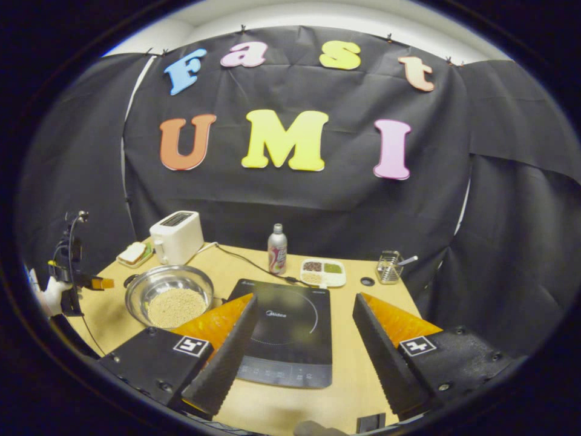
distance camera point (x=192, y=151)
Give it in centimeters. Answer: Approximately 80.0cm
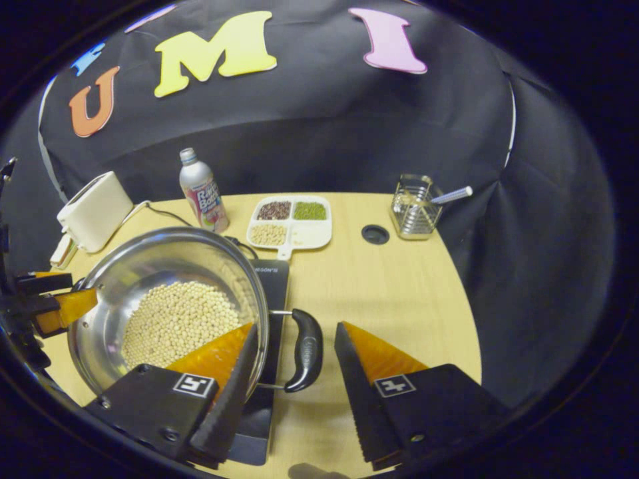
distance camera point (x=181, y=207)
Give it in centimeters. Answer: Approximately 48.4cm
